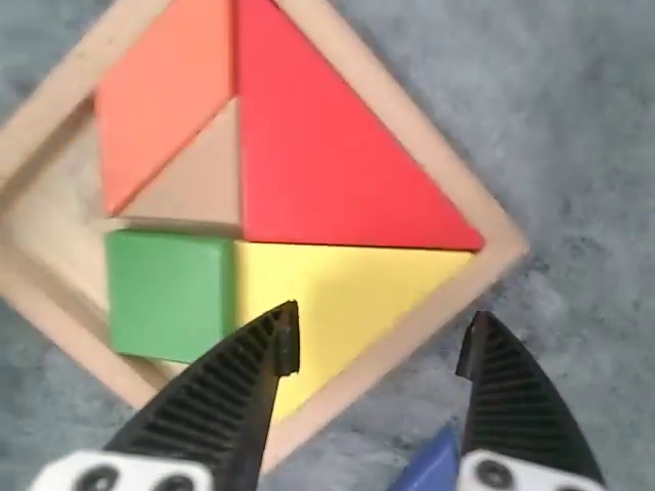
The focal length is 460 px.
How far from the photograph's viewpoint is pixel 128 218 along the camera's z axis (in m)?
0.132

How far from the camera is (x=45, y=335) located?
0.487 ft

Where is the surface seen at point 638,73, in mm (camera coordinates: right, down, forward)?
(96, -51, 140)

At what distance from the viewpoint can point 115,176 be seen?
126 millimetres

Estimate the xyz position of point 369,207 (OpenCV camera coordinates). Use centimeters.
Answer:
(1.3, -0.9, 13.0)

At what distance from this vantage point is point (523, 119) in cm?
14.0

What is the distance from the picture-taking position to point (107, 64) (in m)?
0.120

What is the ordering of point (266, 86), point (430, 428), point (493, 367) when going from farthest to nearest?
point (430, 428) → point (266, 86) → point (493, 367)

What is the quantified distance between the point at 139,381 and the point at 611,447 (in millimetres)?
164

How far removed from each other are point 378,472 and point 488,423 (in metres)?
0.095

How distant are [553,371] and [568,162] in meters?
0.070

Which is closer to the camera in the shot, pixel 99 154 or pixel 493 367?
pixel 493 367

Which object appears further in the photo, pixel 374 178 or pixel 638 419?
pixel 638 419

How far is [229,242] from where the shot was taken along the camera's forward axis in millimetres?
132

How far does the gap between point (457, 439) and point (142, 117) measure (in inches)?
5.64

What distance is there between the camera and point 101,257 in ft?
0.456

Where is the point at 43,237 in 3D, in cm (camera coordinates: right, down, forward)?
(-8.2, -0.1, 13.8)

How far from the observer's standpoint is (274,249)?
13.3 centimetres

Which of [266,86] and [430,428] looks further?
[430,428]

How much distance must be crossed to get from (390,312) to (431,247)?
23mm

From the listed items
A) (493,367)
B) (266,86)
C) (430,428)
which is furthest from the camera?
(430,428)

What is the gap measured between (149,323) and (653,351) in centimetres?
16.5

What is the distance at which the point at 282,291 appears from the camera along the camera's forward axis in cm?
13.7
